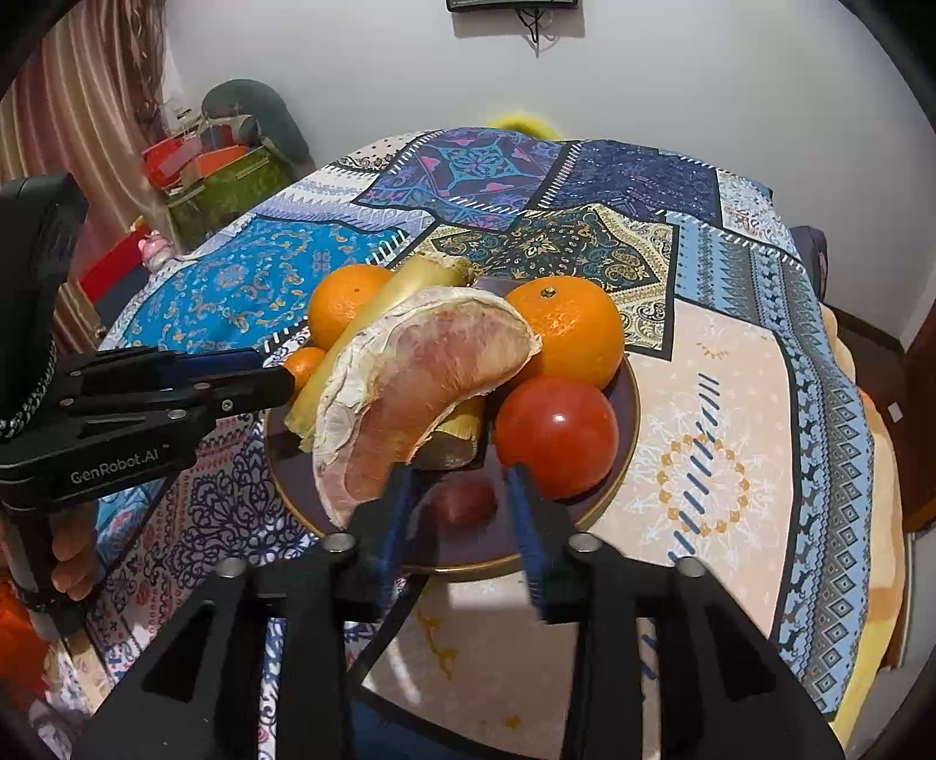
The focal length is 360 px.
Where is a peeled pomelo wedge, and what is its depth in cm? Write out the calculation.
Location: (443, 346)
Endpoints: (313, 463), (499, 297)
Size in the image = √((499 - 313)² + (463 - 297)²) = 249 px
Real size ≈ 9.3 cm
Distance = focal length × real size / size in the image = 360 × 9.3 / 249 = 13.4 cm
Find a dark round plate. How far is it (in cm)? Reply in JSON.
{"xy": [485, 550], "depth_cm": 12.1}
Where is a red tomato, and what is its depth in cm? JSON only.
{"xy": [557, 425], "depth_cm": 12.2}
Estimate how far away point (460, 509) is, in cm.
13.8
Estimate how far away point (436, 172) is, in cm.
37.9
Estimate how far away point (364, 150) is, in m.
0.425
